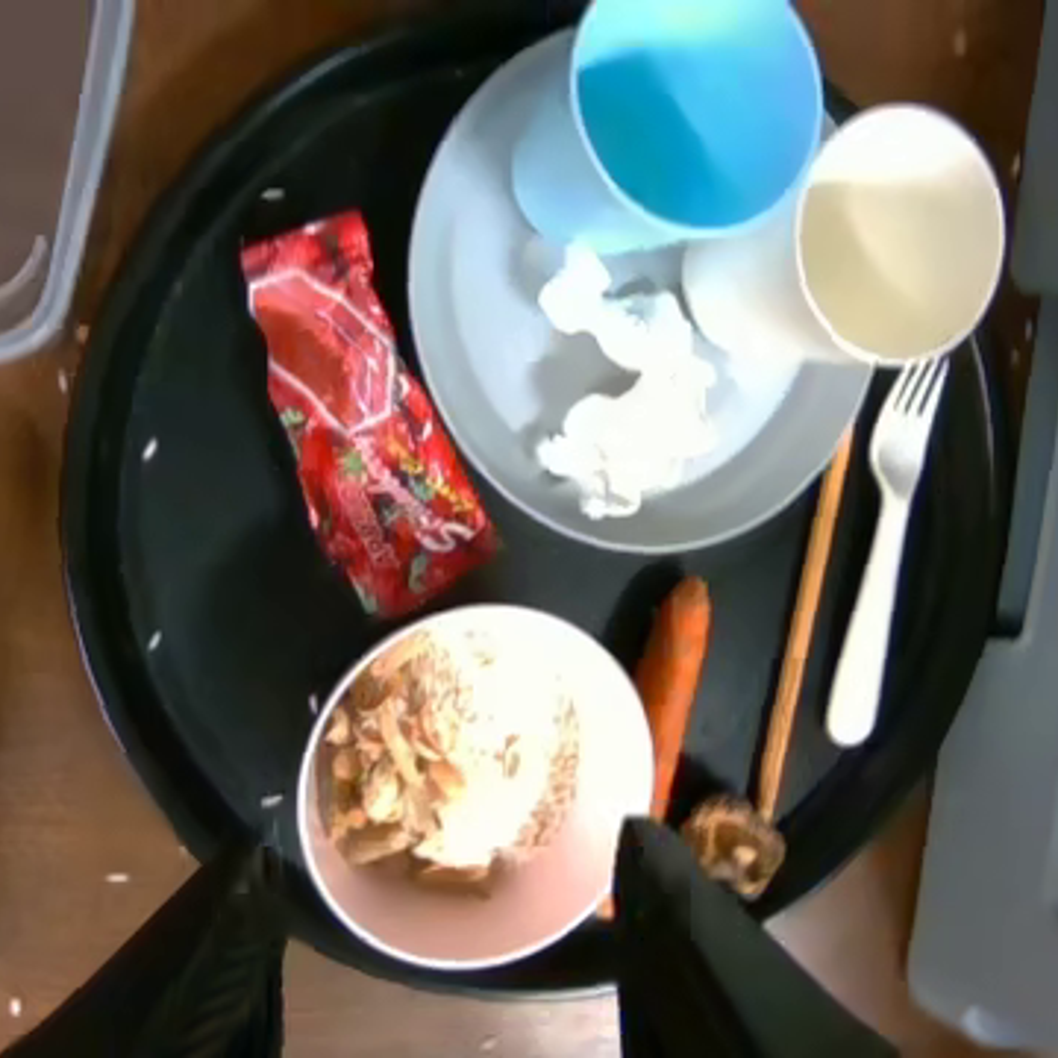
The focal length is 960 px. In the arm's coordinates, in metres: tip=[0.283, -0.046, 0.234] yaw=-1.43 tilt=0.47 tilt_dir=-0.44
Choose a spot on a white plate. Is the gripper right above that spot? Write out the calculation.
White plate: at (509, 371)
Spot straight below the gripper: (263, 583)
Offset right in the image ≈ 0.086 m
Offset up in the image ≈ 0.076 m
Image right, in the arm's axes = (cos(yaw), sin(yaw)) = (cos(-1.43), sin(-1.43)) = (0.140, -0.990)
Image up, in the arm's axes = (-sin(yaw), cos(yaw)) = (0.990, 0.140)
Move = offset right × image right + offset up × image up = 0.086 × (0.140, -0.990) + 0.076 × (0.990, 0.140) = (0.087, -0.074) m
New position = tip + move = (0.283, -0.046) + (0.087, -0.074) = (0.370, -0.120) m
Length of the move = √(0.087² + (-0.074)²) = 0.114 m
Lined up (within 0.02 m)? 0.114 ≥ 0.02, so no
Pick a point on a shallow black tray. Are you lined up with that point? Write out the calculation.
Shallow black tray: at (224, 627)
Spot straight below the gripper: (263, 583)
Offset right in the image ≈ -0.013 m
Offset up in the image ≈ -0.014 m
Image right, in the arm's axes = (cos(yaw), sin(yaw)) = (cos(-1.43), sin(-1.43)) = (0.140, -0.990)
Image up, in the arm's axes = (-sin(yaw), cos(yaw)) = (0.990, 0.140)
Move = offset right × image right + offset up × image up = -0.013 × (0.140, -0.990) + (-0.014) × (0.990, 0.140) = (-0.016, 0.011) m
New position = tip + move = (0.283, -0.046) + (-0.016, 0.011) = (0.267, -0.035) m
Length of the move = √((-0.016)² + 0.011²) = 0.019 m
Lined up (within 0.02 m)? 0.019 < 0.02, so yes
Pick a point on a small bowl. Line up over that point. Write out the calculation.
Small bowl: at (445, 930)
Spot straight below the gripper: (263, 583)
Offset right in the image ≈ 0.056 m
Offset up in the image ≈ -0.112 m
Image right, in the arm's axes = (cos(yaw), sin(yaw)) = (cos(-1.43), sin(-1.43)) = (0.140, -0.990)
Image up, in the arm's axes = (-sin(yaw), cos(yaw)) = (0.990, 0.140)
Move = offset right × image right + offset up × image up = 0.056 × (0.140, -0.990) + (-0.112) × (0.990, 0.140) = (-0.103, -0.071) m
New position = tip + move = (0.283, -0.046) + (-0.103, -0.071) = (0.180, -0.117) m
Length of the move = √((-0.103)² + (-0.071)²) = 0.125 m
Lined up before moving (within 0.02 m)? 0.125 ≥ 0.02, so no
